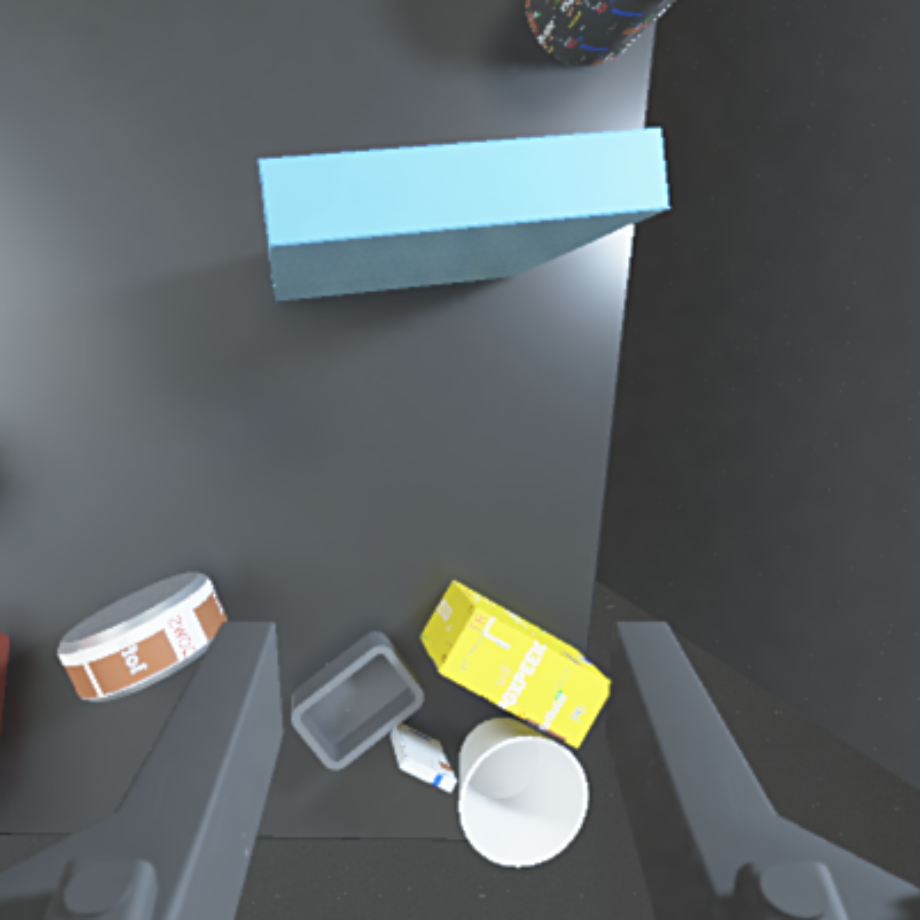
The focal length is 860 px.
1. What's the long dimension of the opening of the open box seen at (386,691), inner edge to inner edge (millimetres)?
62 mm
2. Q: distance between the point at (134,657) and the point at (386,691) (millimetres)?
168 mm
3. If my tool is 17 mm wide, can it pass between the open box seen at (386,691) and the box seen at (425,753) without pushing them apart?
no
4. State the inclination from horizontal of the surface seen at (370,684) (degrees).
0°
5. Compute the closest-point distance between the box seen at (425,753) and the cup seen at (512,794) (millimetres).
5 mm
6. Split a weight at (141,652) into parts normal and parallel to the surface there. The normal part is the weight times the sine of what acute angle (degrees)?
83°
